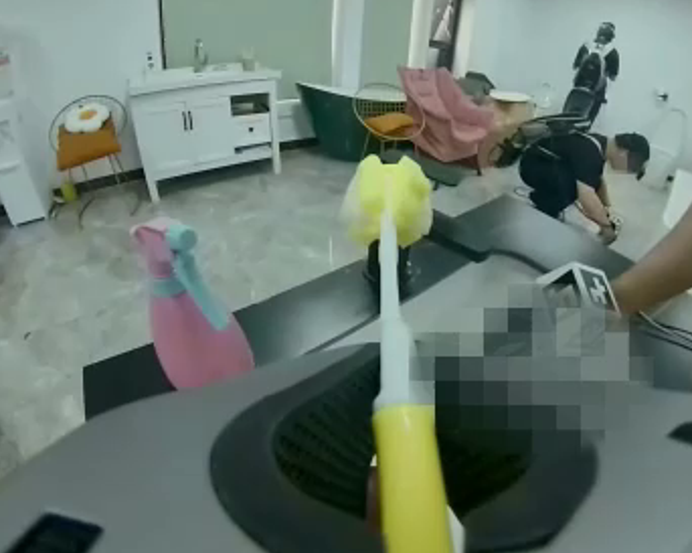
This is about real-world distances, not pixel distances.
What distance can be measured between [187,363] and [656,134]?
499.3 cm

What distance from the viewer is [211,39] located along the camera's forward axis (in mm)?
1888

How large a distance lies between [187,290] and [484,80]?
3616 millimetres

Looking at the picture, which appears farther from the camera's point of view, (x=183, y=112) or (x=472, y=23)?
(x=472, y=23)

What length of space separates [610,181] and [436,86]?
2329mm

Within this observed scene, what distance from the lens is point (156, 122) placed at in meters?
1.650

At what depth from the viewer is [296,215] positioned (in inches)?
75.93

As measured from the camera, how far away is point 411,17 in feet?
8.158

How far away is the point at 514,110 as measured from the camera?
92.31 inches

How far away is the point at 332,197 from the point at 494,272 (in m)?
1.760

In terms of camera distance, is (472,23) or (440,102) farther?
(472,23)

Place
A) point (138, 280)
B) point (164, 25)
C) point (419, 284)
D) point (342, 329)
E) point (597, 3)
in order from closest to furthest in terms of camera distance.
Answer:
point (342, 329) < point (419, 284) < point (138, 280) < point (164, 25) < point (597, 3)

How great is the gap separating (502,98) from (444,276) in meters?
2.887

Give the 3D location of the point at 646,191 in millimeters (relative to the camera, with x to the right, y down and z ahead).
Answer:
(3410, -775, 2392)

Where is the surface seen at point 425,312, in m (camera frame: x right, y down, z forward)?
(0.105, 0.051, 0.403)

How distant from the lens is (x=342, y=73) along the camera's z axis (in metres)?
2.511

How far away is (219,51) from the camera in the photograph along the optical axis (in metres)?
1.985

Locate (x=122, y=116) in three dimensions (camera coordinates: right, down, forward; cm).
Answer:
(-170.0, -105.6, 182.7)

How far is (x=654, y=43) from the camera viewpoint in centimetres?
187.2

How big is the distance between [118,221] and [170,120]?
2.436 ft

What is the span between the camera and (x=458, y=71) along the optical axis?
3.229 m

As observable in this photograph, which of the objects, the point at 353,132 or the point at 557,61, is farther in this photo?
the point at 557,61

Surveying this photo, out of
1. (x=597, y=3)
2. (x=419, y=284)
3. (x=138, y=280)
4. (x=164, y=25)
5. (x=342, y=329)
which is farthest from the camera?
(x=597, y=3)
